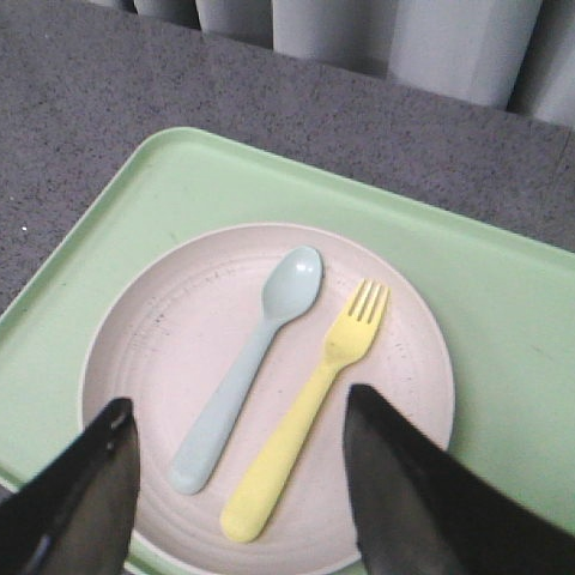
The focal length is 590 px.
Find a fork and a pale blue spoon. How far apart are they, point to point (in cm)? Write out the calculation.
Fork: at (304, 413), depth ~ 32.5 cm
Pale blue spoon: at (244, 373), depth ~ 34.2 cm
Difference in the image plane ~ 3.8 cm
Depth difference = 34.2 - 32.5 = 1.7 cm
Straight-line distance = sqrt(difference in the image plane**2 + depth difference**2) = sqrt(3.8**2 + 1.7**2) = 4.2 cm
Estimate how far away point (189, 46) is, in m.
0.51
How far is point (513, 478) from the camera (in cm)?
30.3
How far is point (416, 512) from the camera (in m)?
0.08
